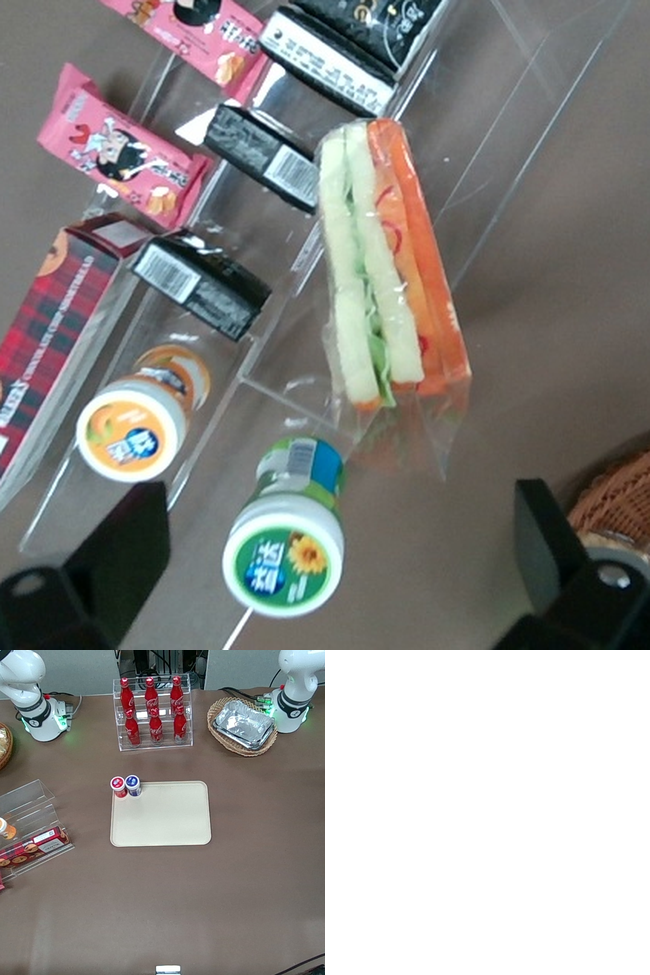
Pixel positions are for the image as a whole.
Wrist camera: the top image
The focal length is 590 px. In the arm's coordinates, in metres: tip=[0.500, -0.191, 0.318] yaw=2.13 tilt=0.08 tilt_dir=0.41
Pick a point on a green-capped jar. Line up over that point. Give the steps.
Green-capped jar: at (282, 548)
Going straight down, the gripper lands at: (361, 381)
Error right in the picture ≈ -0.040 m
Error up in the picture ≈ -0.088 m
Picture right, in the arm's axes = (cos(yaw), sin(yaw)) = (cos(2.13), sin(2.13)) = (-0.531, 0.848)
Picture up, in the arm's axes = (-sin(yaw), cos(yaw)) = (-0.848, -0.531)
Move = error right × picture right + error up × picture up = -0.040 × (-0.531, 0.848) + (-0.088) × (-0.848, -0.531) = (0.096, 0.013) m
Target = tip + move = (0.500, -0.191) + (0.096, 0.013) = (0.596, -0.178) m
Distance to move = √(0.096² + 0.013²) = 0.097 m
Lined up already (within 0.02 m)? 0.097 ≥ 0.02, so no
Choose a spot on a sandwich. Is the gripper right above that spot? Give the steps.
Sandwich: at (385, 276)
Going straight down, the gripper lands at: (361, 381)
Error right in the picture ≈ 0.009 m
Error up in the picture ≈ 0.036 m
Picture right, in the arm's axes = (cos(yaw), sin(yaw)) = (cos(2.13), sin(2.13)) = (-0.531, 0.848)
Picture up, in the arm's axes = (-sin(yaw), cos(yaw)) = (-0.848, -0.531)
Move = error right × picture right + error up × picture up = 0.009 × (-0.531, 0.848) + 0.036 × (-0.848, -0.531) = (-0.035, -0.011) m
Target = tip + move = (0.500, -0.191) + (-0.035, -0.011) = (0.465, -0.202) m
Distance to move = √((-0.035)² + (-0.011)²) = 0.037 m
Lined up (within 0.02 m)? 0.037 ≥ 0.02, so no
